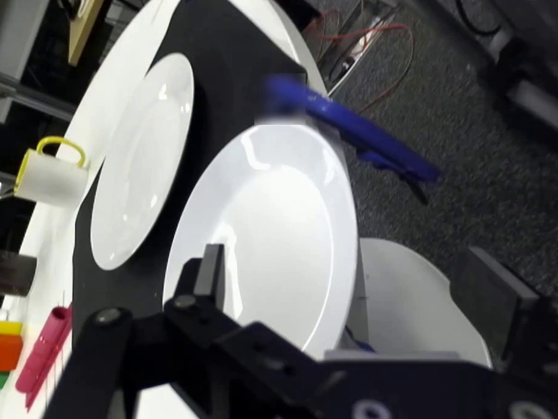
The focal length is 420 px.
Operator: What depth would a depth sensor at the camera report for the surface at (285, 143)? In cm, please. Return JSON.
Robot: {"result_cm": 26.4}
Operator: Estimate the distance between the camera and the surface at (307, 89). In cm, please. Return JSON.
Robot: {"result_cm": 24.6}
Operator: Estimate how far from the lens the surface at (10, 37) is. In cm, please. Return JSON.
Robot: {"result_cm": 365.6}
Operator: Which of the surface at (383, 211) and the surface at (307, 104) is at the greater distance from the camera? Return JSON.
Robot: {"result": "surface at (383, 211)"}
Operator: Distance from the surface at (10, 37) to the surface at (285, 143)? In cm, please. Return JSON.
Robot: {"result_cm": 444.3}
